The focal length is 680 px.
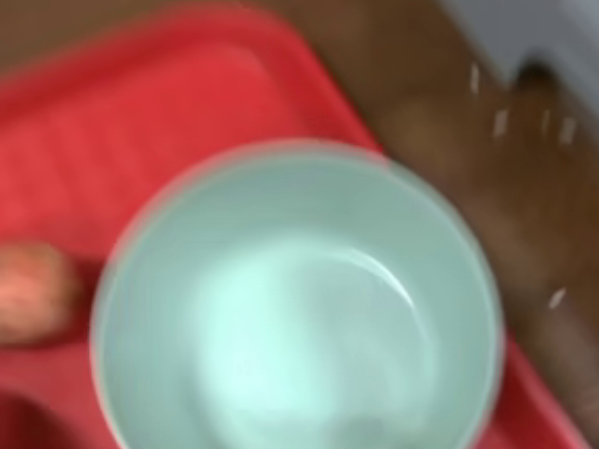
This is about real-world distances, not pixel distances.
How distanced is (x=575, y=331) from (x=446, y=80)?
0.124 m

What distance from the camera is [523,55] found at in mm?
293

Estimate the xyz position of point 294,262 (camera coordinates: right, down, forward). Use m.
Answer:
(-0.002, 0.015, 0.253)

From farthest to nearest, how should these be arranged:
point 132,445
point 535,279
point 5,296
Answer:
point 535,279 → point 5,296 → point 132,445

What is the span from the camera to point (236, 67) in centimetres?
31.0

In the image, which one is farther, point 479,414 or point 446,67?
point 446,67

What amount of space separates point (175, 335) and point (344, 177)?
0.081 m

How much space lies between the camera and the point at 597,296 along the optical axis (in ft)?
0.871

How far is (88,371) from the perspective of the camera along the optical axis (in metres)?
0.245

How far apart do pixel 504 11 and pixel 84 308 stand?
0.694 feet

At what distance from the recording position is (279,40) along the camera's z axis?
30.1 cm

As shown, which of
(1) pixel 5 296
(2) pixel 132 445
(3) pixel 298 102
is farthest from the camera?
(3) pixel 298 102

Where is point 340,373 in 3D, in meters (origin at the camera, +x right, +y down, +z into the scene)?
(0.014, 0.051, 0.233)

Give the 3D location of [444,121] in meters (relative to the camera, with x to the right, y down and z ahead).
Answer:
(0.062, -0.044, 0.301)

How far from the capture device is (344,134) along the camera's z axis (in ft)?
0.925

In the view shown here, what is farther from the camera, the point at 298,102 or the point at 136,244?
the point at 298,102

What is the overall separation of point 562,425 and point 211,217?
5.54 inches

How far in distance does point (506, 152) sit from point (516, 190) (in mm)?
18

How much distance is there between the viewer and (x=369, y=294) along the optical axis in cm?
24.5

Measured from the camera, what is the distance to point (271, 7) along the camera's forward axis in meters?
0.330

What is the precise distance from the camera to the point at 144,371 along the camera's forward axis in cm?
22.7

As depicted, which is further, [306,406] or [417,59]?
[417,59]

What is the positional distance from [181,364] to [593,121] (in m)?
0.204
